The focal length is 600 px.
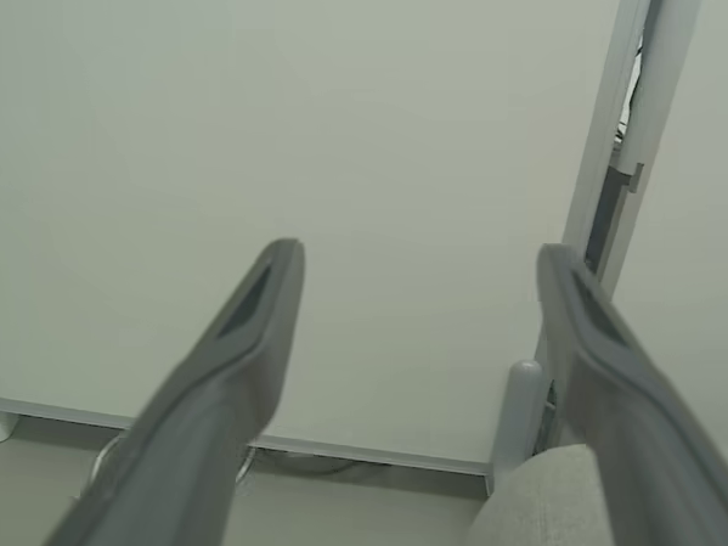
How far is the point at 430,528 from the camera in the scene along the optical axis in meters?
0.809

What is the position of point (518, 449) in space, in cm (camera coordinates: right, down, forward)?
(20.3, 23.2, 78.6)

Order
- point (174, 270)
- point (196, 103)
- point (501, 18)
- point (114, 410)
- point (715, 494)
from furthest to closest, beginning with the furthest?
point (114, 410) > point (174, 270) > point (196, 103) > point (501, 18) > point (715, 494)

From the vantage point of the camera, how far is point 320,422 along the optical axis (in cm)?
80.6

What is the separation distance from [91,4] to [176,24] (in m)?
0.089

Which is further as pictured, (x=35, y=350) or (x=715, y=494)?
(x=35, y=350)

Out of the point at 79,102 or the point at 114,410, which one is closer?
the point at 79,102

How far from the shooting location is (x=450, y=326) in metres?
0.729

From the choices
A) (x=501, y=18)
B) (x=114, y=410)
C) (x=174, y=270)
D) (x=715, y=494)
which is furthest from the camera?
(x=114, y=410)

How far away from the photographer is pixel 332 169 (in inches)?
26.14

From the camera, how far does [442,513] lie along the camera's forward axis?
833 millimetres

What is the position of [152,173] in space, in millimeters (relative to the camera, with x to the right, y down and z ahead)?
(-237, -113, 690)

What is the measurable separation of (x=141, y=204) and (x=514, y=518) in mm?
526

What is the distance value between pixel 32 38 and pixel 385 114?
381 mm

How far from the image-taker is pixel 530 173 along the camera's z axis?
641 mm

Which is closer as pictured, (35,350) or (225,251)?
(225,251)

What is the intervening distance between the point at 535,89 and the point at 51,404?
732mm

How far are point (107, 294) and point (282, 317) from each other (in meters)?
0.728

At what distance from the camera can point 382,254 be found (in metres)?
0.700

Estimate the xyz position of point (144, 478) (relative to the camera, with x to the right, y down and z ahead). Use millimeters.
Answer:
(-24, 22, 69)

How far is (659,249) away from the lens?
25.94 inches

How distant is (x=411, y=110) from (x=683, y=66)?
289mm

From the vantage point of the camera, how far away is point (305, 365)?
770 millimetres
